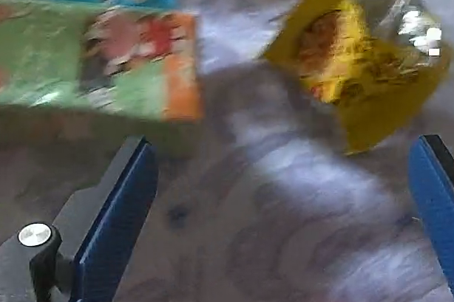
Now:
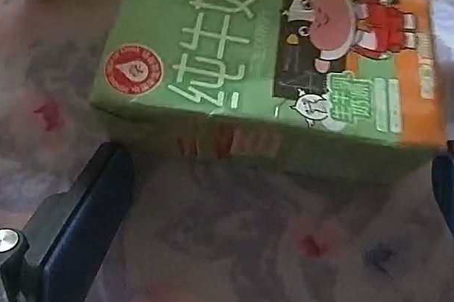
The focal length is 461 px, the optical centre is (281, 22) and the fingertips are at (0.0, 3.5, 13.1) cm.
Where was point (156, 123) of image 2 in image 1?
[3, 117]
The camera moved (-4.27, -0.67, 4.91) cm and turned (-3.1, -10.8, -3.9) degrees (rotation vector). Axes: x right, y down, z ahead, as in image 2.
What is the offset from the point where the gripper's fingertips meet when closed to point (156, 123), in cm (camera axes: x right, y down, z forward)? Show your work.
Same point in image 1: (3, 117)
Lens distortion: too large to triangulate
Depth by eye ≈ 10.8 cm
Right of the camera ≈ -3.1 cm
Down from the camera ≈ 2.5 cm
From the fingertips = (right, down, depth) - fingertips = (-3.1, 2.5, 10.8) - (0.0, 3.5, 13.1) = (-3.1, -1.0, -2.3) cm
Would the fingertips close on that exact spot? maybe
